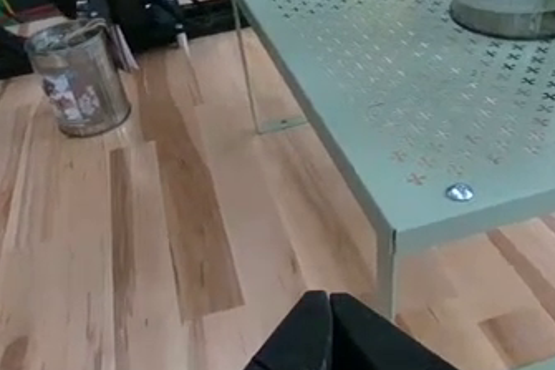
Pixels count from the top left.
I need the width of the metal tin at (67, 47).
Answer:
Looks like 6.7 cm.
